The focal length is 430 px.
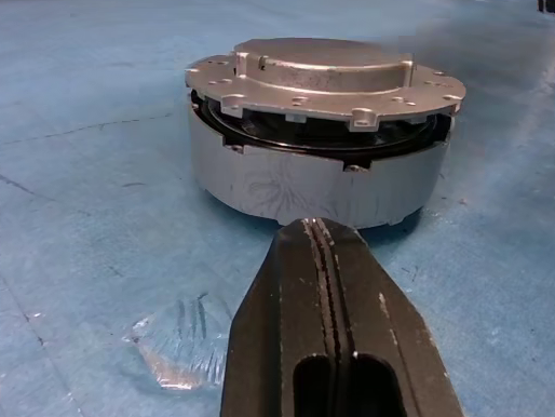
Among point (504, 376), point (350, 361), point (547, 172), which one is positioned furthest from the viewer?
point (547, 172)

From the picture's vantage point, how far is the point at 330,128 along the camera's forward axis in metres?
0.126

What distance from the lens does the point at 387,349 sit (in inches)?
2.43

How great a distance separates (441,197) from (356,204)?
5.8 cm

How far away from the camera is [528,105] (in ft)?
0.837

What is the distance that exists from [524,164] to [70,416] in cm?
20.2

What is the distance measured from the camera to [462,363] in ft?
0.362

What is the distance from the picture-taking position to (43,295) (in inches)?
4.62

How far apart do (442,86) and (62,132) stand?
0.542 ft

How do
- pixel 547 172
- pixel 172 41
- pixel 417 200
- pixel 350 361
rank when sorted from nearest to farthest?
pixel 350 361, pixel 417 200, pixel 547 172, pixel 172 41

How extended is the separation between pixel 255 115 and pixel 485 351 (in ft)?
0.304

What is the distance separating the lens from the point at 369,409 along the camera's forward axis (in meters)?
0.062

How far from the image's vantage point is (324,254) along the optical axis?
0.080m

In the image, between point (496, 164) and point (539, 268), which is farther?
point (496, 164)

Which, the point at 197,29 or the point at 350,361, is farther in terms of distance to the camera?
the point at 197,29

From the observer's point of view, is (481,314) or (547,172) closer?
(481,314)

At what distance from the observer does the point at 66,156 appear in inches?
7.03

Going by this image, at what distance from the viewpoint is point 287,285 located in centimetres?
7.1

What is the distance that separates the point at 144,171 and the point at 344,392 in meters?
0.133

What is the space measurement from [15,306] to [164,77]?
0.597ft

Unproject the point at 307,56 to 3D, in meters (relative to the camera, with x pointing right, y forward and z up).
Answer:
(0.010, 0.140, 0.051)

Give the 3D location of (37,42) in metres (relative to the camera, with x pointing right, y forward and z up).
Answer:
(-0.177, 0.305, 0.122)

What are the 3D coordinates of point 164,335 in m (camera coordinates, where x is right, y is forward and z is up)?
(-0.029, 0.110, -0.032)
